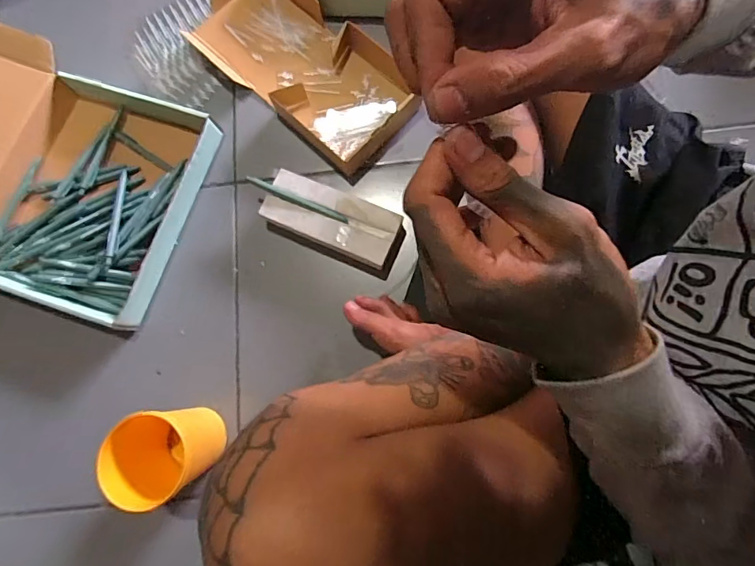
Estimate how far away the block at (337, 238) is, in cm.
60.4
